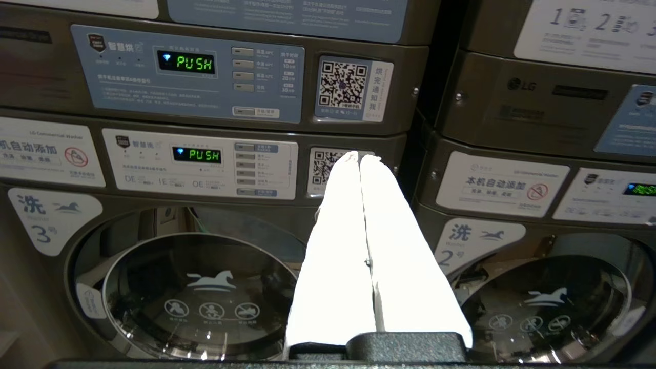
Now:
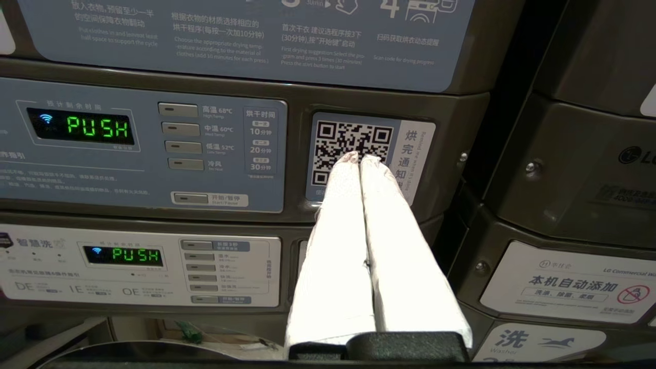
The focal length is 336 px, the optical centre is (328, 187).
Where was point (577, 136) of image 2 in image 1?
[483, 73]
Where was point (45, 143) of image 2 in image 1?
[163, 72]
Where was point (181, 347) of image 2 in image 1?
[225, 237]
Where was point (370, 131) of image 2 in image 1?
[354, 68]
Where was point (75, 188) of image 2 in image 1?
[174, 104]
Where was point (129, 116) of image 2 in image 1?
[214, 55]
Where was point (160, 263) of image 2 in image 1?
[219, 161]
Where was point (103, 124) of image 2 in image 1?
[198, 61]
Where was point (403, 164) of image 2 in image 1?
[375, 90]
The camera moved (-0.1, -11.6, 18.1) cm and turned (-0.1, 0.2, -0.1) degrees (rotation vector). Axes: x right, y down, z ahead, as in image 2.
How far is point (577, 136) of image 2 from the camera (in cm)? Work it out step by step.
Match in image 1: (483, 73)
Lens distortion: small
With the camera's turn undone = (483, 73) rotated by (0.1, -0.2, 0.1) degrees = (482, 73)
Parallax in x = 482 - 577 = -95 px
Pixels from centre = 482 - 328 = 154 px
Depth = (focal length * move right - pixels from centre * move ahead) / parallax = (336 * (-0.1) - 154 * 18.1) / (-95) = (-33.6 - 2787.4) / (-95) = -2821 / (-95) = 29.7 cm
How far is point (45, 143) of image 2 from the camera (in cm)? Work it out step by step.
Match in image 1: (163, 72)
Lens distortion: small
With the camera's turn undone = (163, 72) rotated by (0.1, -0.2, 0.1) degrees = (162, 71)
Parallax in x = 162 - 45 = 117 px
Pixels from centre = 162 - 328 = -166 px
Depth = (focal length * move right - pixels from centre * move ahead) / parallax = (336 * (-0.1) - (-166) * 18.1) / 117 = (-33.6 - (-3004.6)) / 117 = 2971 / 117 = 25.4 cm
